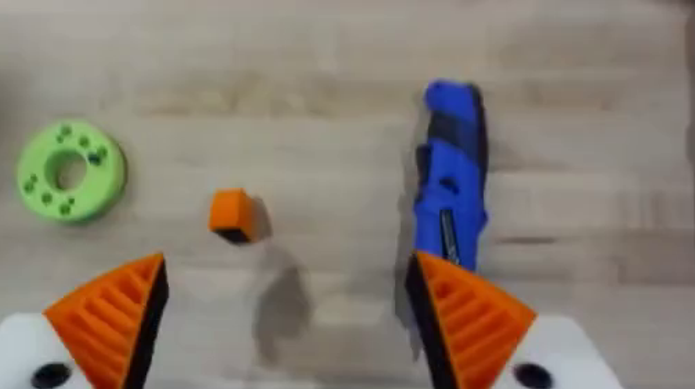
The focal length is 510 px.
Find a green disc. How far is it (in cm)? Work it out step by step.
Location: (69, 142)
Opposite edges: (33, 210), (107, 136)
Span in pixels = sqrt((107 - 33)**2 + (210 - 136)**2) = 105 px
True span ~ 8.7 cm
Depth = focal length * true span / span in pixels = 510 * 8.7 / 105 = 42.3 cm
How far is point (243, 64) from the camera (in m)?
0.446
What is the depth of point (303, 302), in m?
0.410
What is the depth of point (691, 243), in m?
0.392
